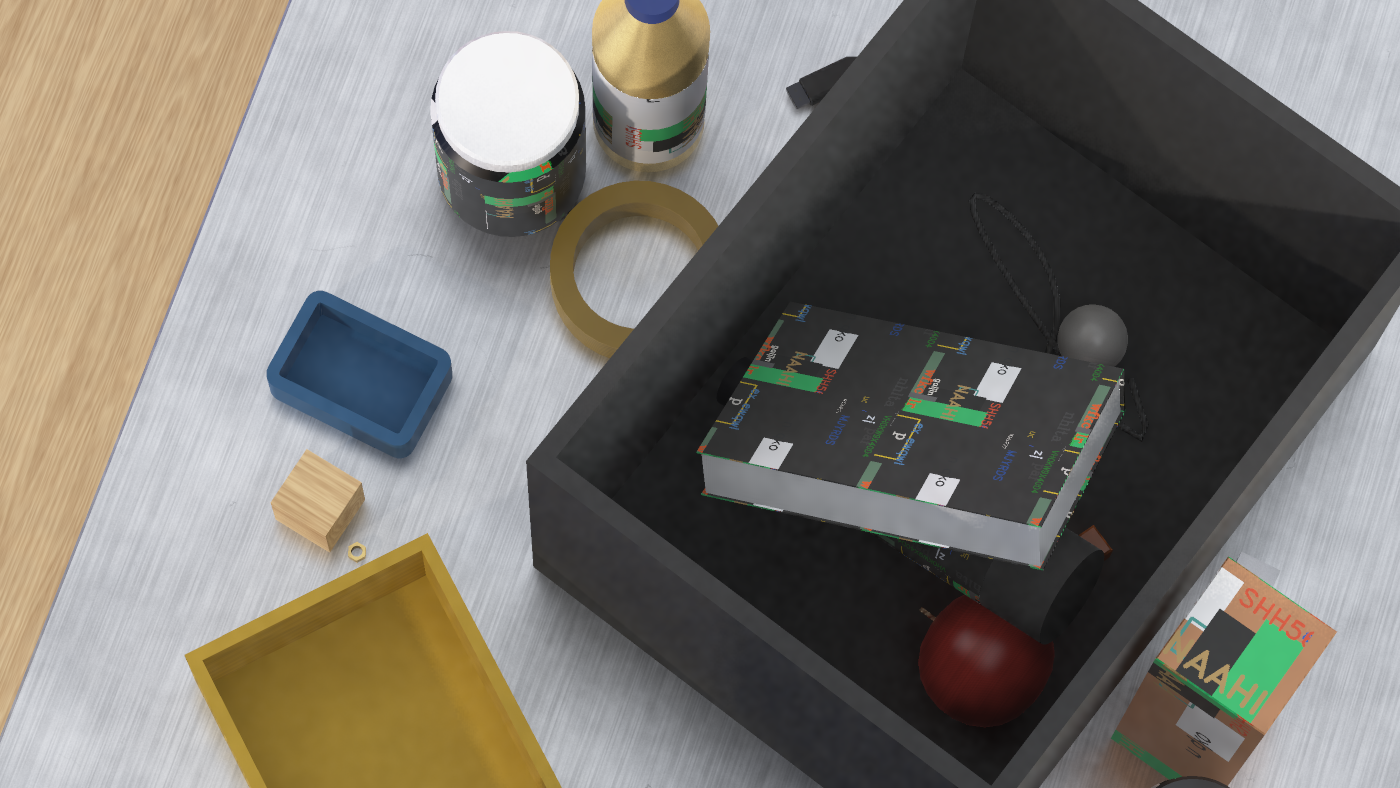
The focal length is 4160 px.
Compute the depth of the jar @ (509,134) in camera coordinates. Reply in plain English.
Seen from the camera, the jar @ (509,134) lies at a depth of 2.29 m.
What's the real length of the tray @ (359,374), longest dimension? Reply in plain English.
A ruler laid along the tray @ (359,374) would read about 0.10 m.
Does the width of the block @ (318,500) exceed 0.03 m?
Yes.
Let me know whether the tray @ (359,374) exceeds 0.03 m in width.
Yes.
Edge to edge, how wide is the jar @ (509,134)? Reply in plain English.
The real width of the jar @ (509,134) is roughly 0.08 m.
